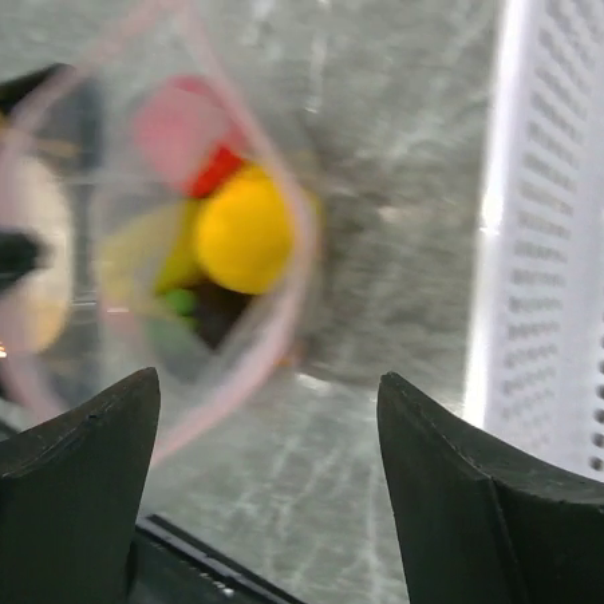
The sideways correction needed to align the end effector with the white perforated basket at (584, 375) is 152 mm right.
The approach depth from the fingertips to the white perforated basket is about 63 mm.
